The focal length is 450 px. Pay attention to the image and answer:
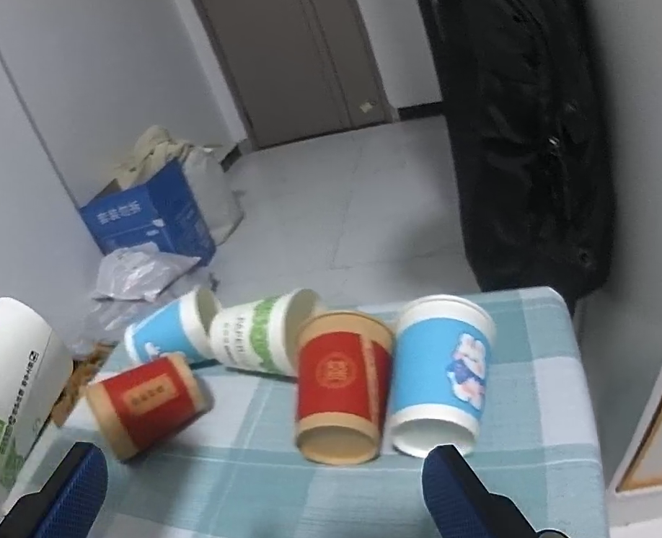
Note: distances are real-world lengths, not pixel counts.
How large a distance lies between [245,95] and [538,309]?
7.871 ft

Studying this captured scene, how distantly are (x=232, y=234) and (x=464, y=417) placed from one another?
1.500m

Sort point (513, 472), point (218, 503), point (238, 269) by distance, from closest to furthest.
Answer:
1. point (513, 472)
2. point (218, 503)
3. point (238, 269)

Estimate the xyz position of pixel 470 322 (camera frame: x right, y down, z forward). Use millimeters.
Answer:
(84, 30, 257)

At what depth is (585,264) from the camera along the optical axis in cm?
39.3

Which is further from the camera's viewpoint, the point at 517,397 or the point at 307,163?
the point at 307,163

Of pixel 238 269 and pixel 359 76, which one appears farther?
pixel 359 76

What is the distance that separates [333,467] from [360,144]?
202.5 cm

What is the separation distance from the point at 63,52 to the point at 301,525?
1634 mm

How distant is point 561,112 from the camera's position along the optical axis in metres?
0.343

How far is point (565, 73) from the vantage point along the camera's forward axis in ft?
1.071

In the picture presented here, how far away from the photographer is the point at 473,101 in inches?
16.14

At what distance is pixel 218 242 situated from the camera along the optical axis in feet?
5.211

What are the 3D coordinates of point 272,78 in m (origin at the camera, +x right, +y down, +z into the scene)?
(-0.290, -1.070, 2.321)

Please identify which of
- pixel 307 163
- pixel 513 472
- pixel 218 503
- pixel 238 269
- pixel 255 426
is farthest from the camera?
pixel 307 163

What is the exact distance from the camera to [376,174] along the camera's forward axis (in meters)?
1.765

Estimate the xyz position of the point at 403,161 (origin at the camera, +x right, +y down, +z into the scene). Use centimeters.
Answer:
(31.1, -45.5, 182.9)

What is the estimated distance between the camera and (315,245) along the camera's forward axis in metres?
1.397

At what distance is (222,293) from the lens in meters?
1.309

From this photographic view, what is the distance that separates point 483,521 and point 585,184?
390mm

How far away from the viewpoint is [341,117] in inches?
94.59

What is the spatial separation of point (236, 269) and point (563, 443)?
126.0cm
